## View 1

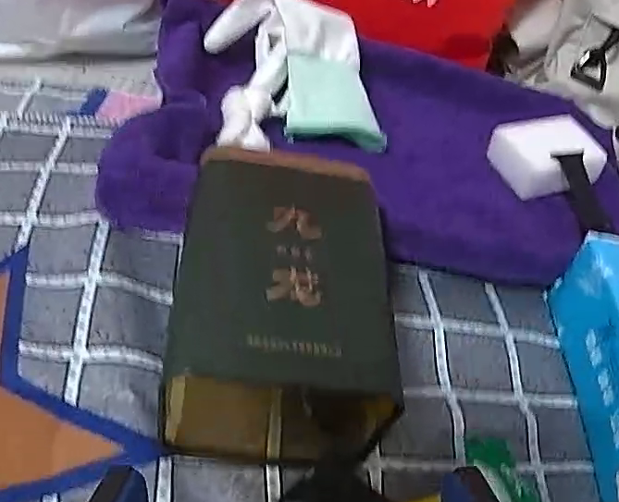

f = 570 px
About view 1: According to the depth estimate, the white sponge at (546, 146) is 37.9cm from the camera.
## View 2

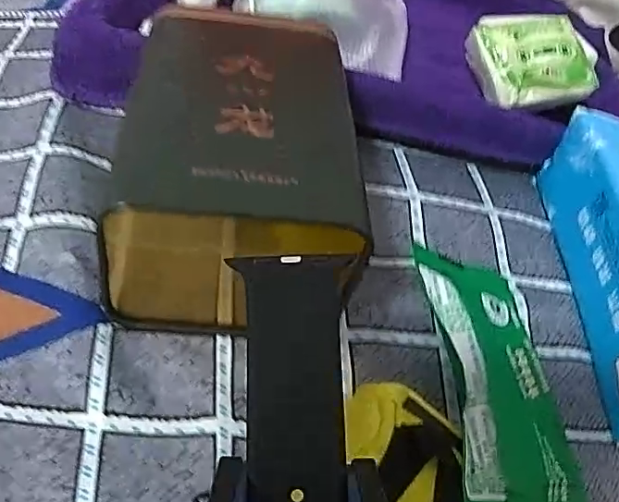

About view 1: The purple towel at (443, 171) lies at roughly 38.1cm from the camera.
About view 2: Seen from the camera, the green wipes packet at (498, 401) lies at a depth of 18.1cm.
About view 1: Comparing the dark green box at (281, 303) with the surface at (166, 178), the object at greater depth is the surface at (166, 178).
